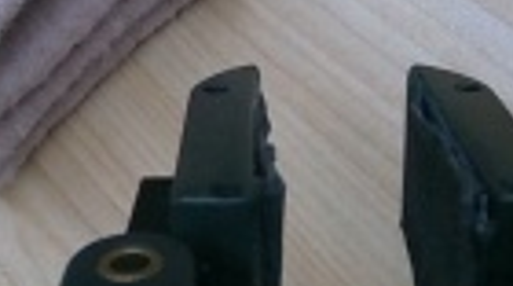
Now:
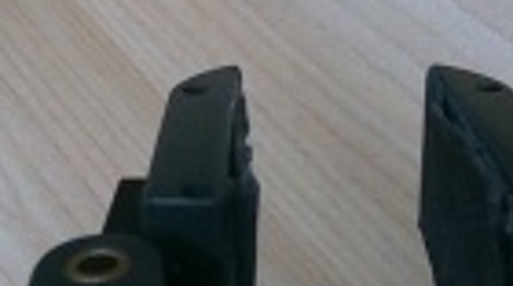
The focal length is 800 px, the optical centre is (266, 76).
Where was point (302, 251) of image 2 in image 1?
hidden
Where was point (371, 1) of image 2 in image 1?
out of view
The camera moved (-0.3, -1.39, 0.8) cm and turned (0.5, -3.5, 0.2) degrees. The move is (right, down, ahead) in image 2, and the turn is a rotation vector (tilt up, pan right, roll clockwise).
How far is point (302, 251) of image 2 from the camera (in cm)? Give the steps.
In image 1: hidden, so can't triangulate
Depth by eye ≈ 15.4 cm
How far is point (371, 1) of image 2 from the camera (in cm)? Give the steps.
In image 1: out of view, so can't triangulate
Depth by eye ≈ 16.8 cm
